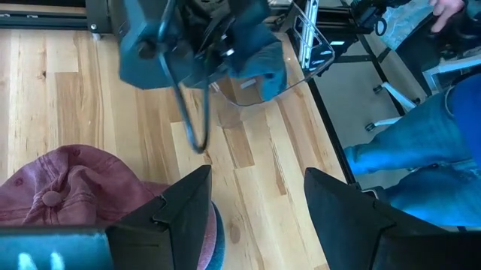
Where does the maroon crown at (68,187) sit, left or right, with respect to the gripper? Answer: Left!
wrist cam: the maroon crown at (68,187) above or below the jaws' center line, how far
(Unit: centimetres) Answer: Around 8.8 centimeters down, I think.
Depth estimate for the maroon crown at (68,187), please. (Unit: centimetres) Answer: Around 26.6 centimeters.
